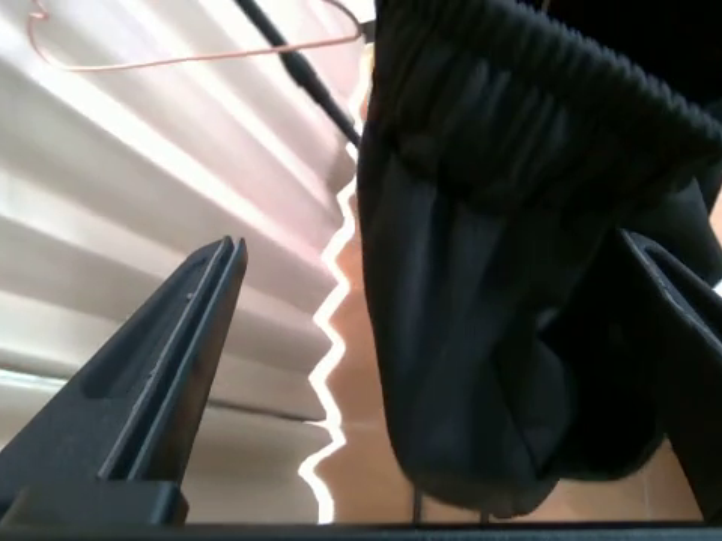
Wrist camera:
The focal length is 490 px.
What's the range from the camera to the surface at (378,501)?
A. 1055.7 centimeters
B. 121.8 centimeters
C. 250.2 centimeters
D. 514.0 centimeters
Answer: B
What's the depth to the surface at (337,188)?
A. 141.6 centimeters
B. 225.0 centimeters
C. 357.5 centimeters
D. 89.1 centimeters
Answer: A
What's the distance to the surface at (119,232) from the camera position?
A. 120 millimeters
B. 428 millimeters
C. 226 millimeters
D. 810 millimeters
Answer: D
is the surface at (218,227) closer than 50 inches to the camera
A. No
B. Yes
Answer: B
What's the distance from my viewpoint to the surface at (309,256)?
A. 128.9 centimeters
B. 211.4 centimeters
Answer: A
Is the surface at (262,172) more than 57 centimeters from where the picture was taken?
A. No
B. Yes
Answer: B
